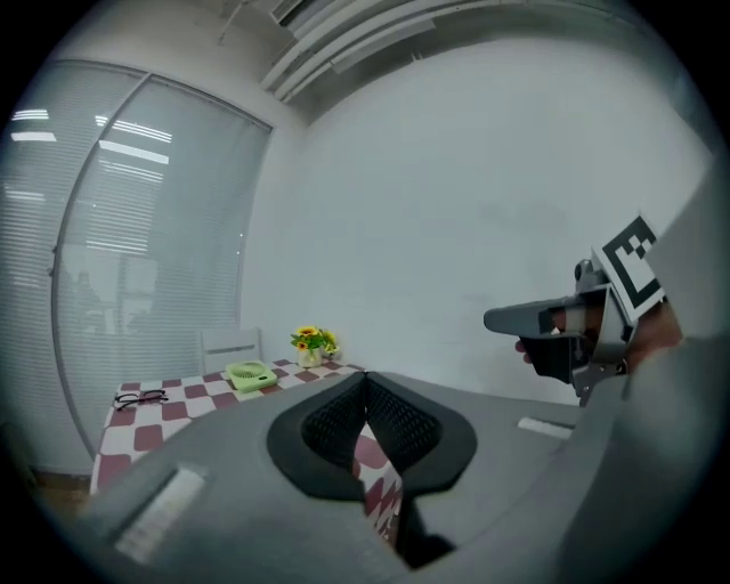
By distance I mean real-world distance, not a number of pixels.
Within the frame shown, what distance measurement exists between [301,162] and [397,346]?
1404mm

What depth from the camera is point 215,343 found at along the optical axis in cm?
71.8

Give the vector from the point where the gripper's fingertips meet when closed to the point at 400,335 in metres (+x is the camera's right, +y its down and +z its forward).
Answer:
(0.121, 0.110, 0.487)

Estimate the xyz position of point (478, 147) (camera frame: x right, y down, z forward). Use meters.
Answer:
(0.430, -0.543, 0.467)

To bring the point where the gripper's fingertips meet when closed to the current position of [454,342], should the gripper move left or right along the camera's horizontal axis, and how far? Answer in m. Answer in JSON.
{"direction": "right", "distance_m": 0.276}

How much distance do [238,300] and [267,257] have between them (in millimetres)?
329

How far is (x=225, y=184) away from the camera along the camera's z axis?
2.522 ft

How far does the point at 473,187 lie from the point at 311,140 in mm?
1278

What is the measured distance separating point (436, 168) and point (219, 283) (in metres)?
1.21

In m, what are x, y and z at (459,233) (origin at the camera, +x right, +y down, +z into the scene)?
(0.311, -0.190, 0.511)

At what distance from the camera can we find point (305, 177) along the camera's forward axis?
1024 millimetres

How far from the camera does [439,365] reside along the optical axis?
1.686 feet

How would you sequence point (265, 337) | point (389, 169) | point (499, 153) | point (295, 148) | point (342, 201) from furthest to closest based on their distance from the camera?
point (295, 148) > point (265, 337) > point (342, 201) > point (389, 169) > point (499, 153)

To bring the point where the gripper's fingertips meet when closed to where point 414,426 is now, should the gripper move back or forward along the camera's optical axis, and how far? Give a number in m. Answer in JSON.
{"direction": "back", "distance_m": 0.054}

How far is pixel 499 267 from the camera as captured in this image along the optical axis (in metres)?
0.44

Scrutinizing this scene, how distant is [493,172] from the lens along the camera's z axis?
44.5 centimetres

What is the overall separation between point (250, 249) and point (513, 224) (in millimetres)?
1273

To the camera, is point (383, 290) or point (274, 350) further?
point (274, 350)

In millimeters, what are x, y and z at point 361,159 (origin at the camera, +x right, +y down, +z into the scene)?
(-21, -687, 768)

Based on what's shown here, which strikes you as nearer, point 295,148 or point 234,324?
point 234,324

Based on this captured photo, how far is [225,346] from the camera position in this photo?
76.6cm

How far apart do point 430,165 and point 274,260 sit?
40.95 inches

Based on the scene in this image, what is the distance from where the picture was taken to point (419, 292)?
57.3cm

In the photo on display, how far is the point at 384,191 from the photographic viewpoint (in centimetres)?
67.6

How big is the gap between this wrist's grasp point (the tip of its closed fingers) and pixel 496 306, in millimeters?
505

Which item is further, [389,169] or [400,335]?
[389,169]

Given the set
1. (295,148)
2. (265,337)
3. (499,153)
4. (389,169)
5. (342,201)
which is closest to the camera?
(499,153)
